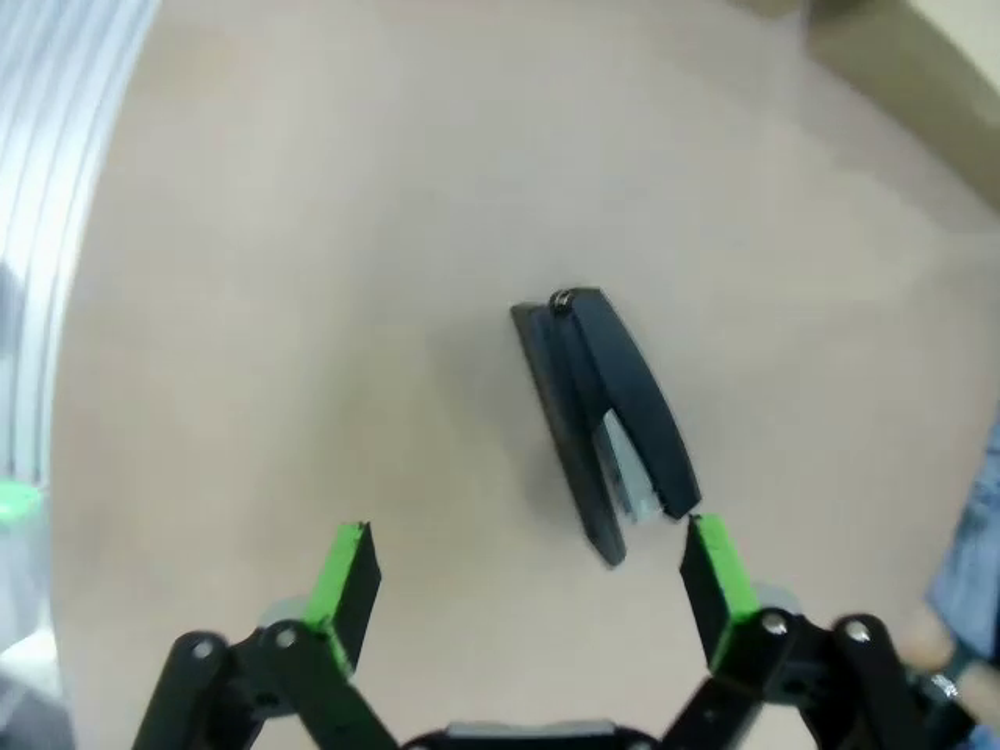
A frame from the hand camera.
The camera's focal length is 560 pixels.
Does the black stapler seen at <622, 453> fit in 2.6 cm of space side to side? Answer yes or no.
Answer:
no
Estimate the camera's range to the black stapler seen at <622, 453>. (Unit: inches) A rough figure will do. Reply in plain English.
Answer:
The black stapler seen at <622, 453> appears at a camera distance of 9 in.
